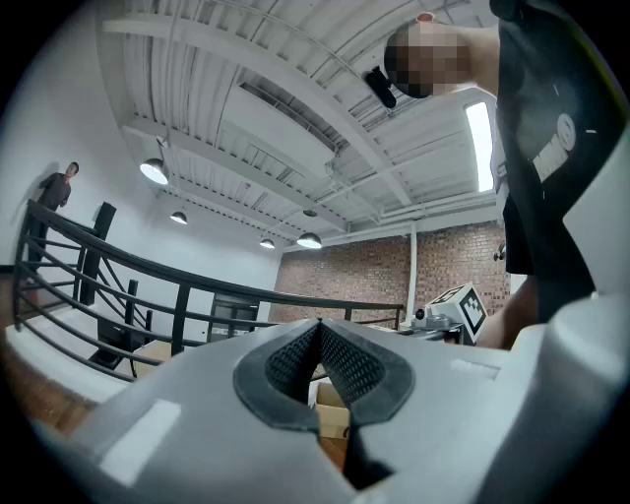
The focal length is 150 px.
the spot at (384, 144) vs the spot at (367, 169), which is further away
1) the spot at (384, 144)
2) the spot at (367, 169)
2)
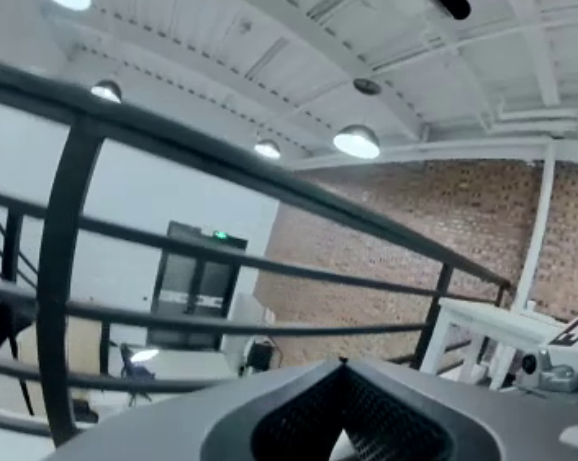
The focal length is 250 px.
the spot at (380, 350) vs the spot at (184, 177), which is further away
1) the spot at (184, 177)
2) the spot at (380, 350)
1)
